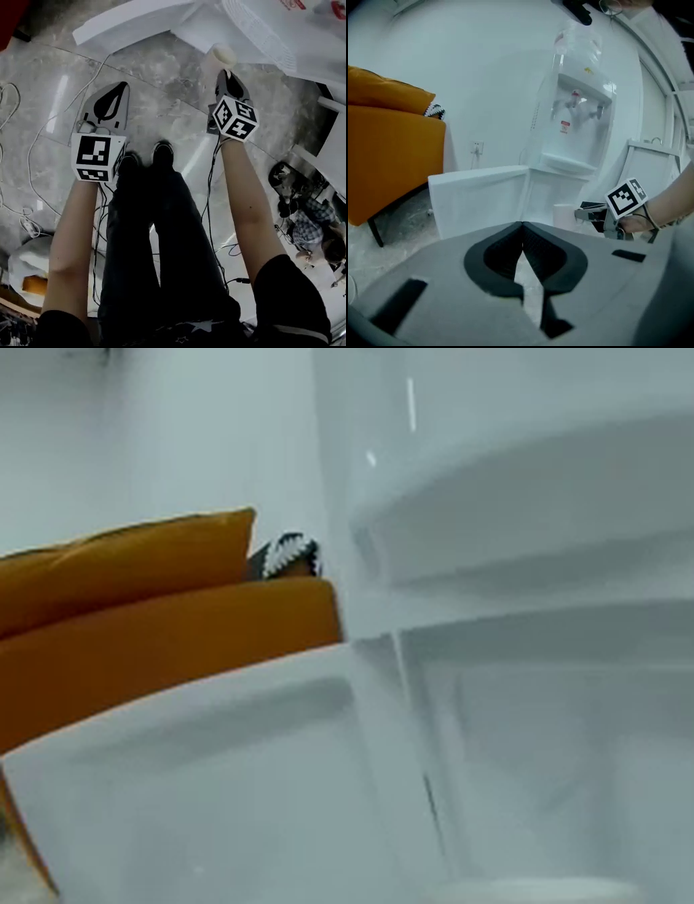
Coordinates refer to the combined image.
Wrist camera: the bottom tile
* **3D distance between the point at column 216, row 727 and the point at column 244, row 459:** 42.6 in
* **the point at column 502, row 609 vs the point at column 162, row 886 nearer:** the point at column 502, row 609
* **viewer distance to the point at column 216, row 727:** 11.2 in
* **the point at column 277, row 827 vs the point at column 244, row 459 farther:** the point at column 244, row 459
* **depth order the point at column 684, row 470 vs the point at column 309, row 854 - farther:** the point at column 309, row 854
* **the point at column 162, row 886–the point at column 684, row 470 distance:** 14.8 in
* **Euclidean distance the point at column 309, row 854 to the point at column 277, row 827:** 1.2 in
